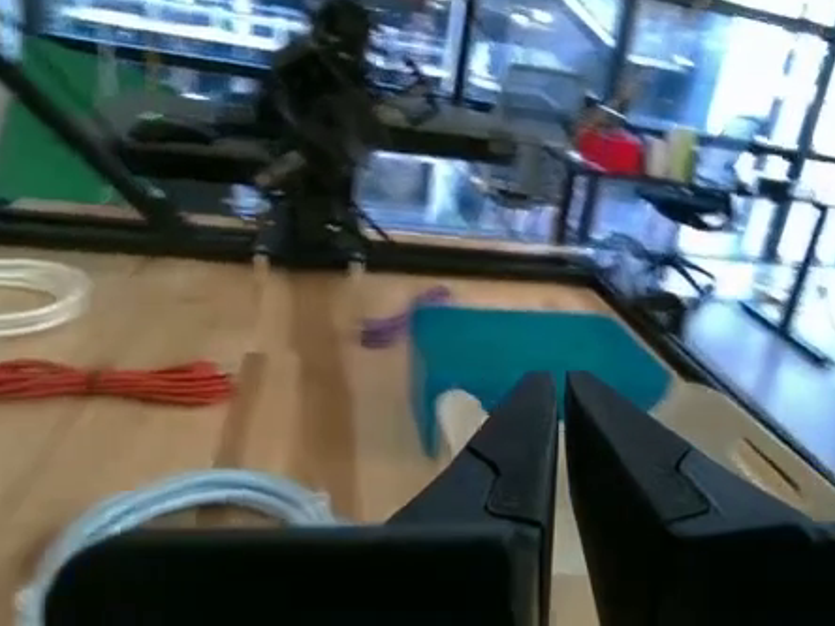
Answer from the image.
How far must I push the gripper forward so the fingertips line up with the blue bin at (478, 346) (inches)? Estimated 13.8 in.
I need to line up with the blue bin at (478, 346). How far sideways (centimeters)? Something like 3.6 cm to the left.
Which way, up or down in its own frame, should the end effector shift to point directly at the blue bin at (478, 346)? Move the gripper down.
